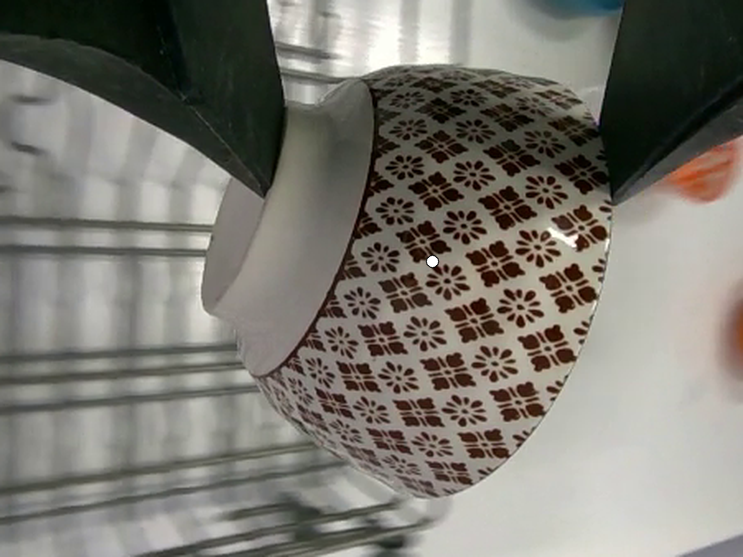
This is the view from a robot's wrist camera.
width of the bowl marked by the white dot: 7.1 cm
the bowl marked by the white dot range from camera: 11.8 cm
